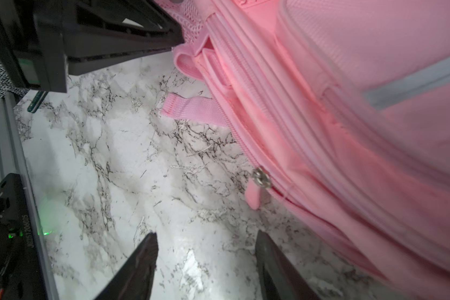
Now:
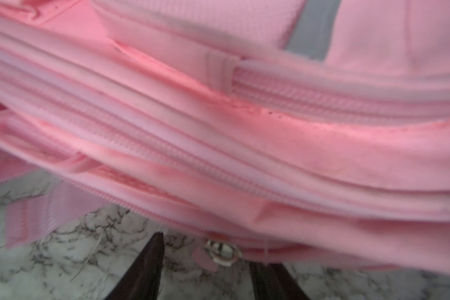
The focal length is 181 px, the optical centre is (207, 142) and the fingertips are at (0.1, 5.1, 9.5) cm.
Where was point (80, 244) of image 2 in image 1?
[198, 142]
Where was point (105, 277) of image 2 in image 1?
[203, 167]
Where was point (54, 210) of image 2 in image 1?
[187, 109]
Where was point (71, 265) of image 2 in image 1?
[189, 149]
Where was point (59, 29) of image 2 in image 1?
[251, 15]
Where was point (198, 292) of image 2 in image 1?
[248, 213]
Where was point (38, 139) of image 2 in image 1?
[217, 69]
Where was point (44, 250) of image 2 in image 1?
[181, 133]
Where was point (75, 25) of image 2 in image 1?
[260, 16]
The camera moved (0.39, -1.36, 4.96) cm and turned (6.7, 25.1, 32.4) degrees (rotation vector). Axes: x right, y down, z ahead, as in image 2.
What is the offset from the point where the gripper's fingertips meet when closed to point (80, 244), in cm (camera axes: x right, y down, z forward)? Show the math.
In image 1: (198, 142)
Lens distortion: small, but non-square pixels can throw off triangulation
Depth ≈ 11.2 cm
Right of the camera ≈ -7.9 cm
Down from the camera ≈ 5.9 cm
Offset = (right, down, depth) - fingertips = (-7.9, 5.9, 11.2) - (0.1, 5.1, 9.5) = (-8.0, 0.8, 1.7) cm
Between the fingers? no
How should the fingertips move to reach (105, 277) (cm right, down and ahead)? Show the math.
In image 1: (203, 167)
Lens distortion: small, but non-square pixels can throw off triangulation
Depth ≈ 10.6 cm
Right of the camera ≈ -6.0 cm
Down from the camera ≈ 7.4 cm
Offset = (right, down, depth) - fingertips = (-6.0, 7.4, 10.6) - (0.1, 5.1, 9.5) = (-6.1, 2.3, 1.1) cm
Between the fingers? no
